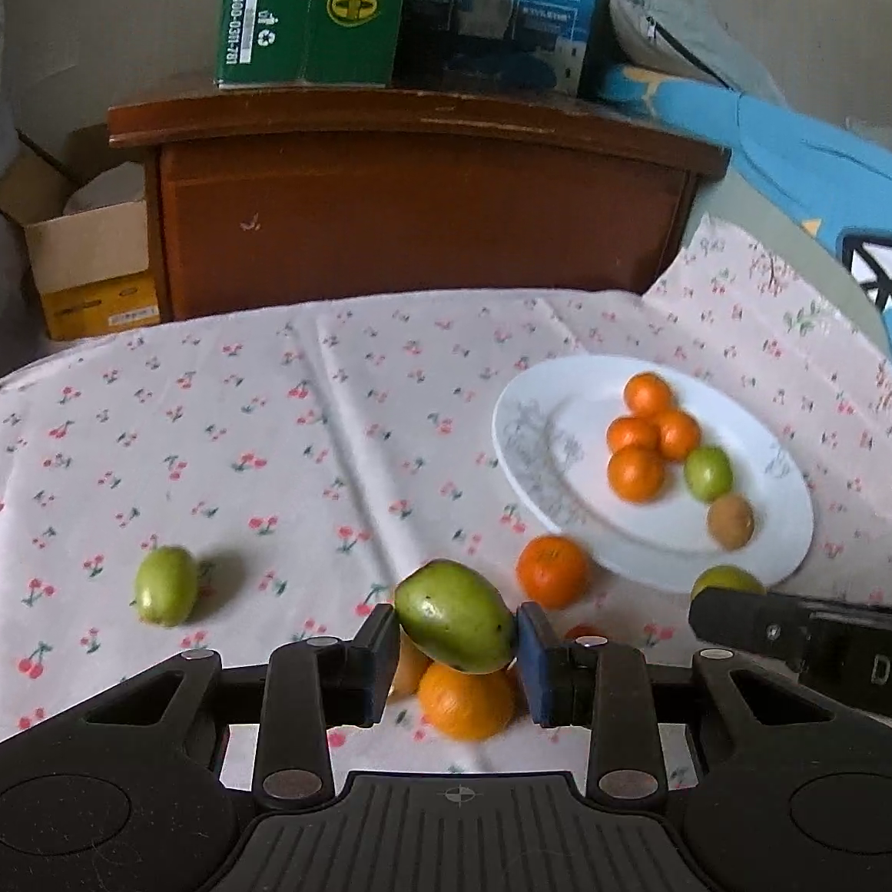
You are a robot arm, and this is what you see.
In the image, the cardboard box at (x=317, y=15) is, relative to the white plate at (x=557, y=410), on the left.
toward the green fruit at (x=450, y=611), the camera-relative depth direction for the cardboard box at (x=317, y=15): closer
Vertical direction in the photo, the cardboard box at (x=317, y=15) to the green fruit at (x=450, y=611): down.
